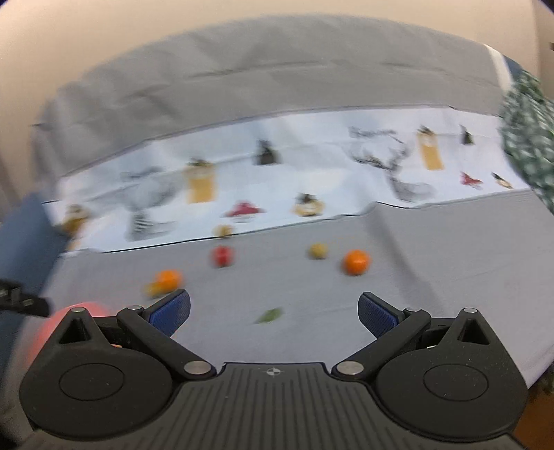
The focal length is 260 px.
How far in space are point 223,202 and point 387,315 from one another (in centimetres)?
53.0

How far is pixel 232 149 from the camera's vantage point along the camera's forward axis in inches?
24.05

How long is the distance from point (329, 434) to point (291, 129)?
0.64 meters

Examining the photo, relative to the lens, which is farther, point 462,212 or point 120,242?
point 120,242

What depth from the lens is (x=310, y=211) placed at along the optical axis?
523mm

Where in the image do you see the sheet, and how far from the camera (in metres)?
(433, 263), 0.359 metres

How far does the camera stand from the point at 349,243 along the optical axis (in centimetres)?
43.6

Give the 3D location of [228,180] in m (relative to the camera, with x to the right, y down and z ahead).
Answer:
(-0.114, -0.125, 0.620)

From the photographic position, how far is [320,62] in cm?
55.9

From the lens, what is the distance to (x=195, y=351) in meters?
0.30

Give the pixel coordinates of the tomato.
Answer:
(223, 256)

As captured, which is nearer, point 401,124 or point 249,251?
point 249,251

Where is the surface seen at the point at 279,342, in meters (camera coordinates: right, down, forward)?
(0.006, 0.138, 0.306)

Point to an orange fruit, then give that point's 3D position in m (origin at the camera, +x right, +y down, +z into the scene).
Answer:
[356, 262], at (0.122, 0.046, 0.374)

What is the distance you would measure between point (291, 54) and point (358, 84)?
193mm

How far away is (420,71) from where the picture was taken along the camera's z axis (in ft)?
1.87

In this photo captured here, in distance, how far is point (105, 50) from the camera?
52.6cm

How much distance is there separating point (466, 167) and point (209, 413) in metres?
0.81

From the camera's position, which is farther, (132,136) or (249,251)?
(132,136)

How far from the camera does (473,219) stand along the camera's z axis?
0.44 meters

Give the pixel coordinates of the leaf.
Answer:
[270, 315]
